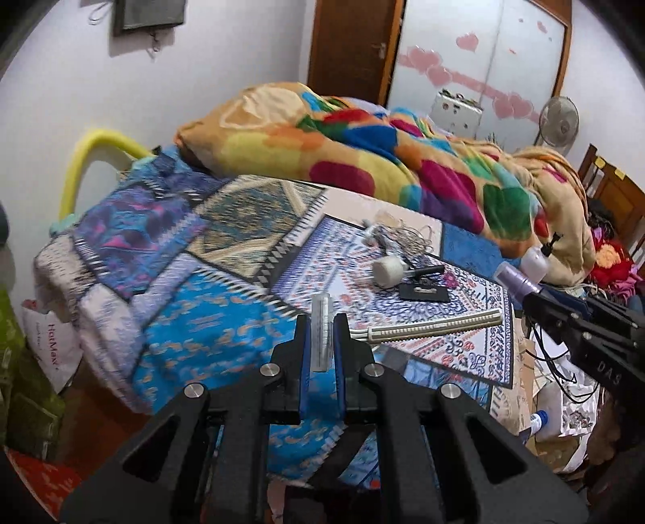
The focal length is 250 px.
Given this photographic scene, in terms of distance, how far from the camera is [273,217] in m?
0.38

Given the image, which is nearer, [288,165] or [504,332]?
[504,332]

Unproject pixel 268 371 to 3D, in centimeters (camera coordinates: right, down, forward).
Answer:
(-1.8, 3.7, 7.6)

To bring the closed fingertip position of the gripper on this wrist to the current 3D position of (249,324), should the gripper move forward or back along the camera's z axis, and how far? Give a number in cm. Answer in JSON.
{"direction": "forward", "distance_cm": 12.0}

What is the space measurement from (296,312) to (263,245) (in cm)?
11.5

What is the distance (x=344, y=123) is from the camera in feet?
1.97

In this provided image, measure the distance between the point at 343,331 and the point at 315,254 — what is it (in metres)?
0.23

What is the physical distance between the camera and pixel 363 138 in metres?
0.54

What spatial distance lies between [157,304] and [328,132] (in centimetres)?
56.8

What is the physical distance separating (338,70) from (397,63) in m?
0.89

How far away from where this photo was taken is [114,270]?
0.814ft

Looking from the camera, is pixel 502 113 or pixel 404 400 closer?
pixel 404 400

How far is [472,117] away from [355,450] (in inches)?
74.95

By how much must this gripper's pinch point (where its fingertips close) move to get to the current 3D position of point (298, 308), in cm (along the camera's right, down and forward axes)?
(-2.8, 1.9, 14.1)

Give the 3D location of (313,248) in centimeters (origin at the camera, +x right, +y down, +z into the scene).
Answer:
(-1.4, -1.6, 33.8)

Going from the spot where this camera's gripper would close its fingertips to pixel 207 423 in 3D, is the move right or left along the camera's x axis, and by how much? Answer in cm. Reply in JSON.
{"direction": "left", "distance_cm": 3.4}

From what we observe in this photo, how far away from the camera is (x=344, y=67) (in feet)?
6.72

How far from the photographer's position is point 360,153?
487 millimetres

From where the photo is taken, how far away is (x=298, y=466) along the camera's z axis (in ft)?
0.71

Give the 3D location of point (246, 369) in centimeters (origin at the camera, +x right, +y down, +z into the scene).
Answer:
(-7.9, 11.2, 22.6)

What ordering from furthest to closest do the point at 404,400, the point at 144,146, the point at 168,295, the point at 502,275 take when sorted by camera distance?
the point at 144,146 → the point at 168,295 → the point at 502,275 → the point at 404,400

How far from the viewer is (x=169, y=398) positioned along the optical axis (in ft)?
0.73

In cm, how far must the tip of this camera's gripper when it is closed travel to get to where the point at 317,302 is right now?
1.3

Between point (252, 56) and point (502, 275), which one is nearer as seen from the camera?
point (502, 275)

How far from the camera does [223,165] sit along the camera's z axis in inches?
20.56

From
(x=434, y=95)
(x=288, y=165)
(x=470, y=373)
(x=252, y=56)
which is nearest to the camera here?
(x=470, y=373)

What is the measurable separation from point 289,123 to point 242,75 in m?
1.42
